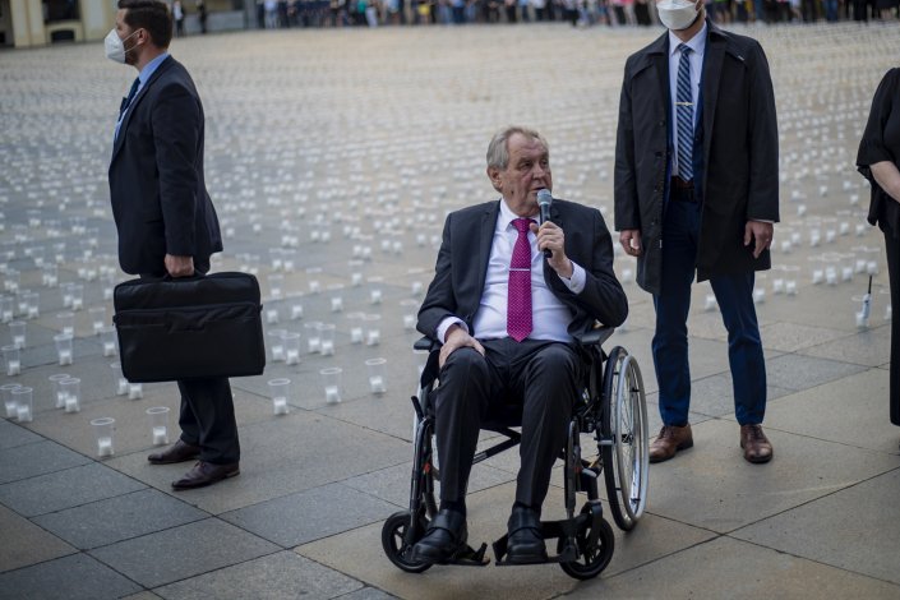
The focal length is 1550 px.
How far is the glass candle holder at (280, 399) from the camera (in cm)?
771.1
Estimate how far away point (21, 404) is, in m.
7.77
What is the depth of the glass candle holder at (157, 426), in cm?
723.8
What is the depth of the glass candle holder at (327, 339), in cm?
935.9
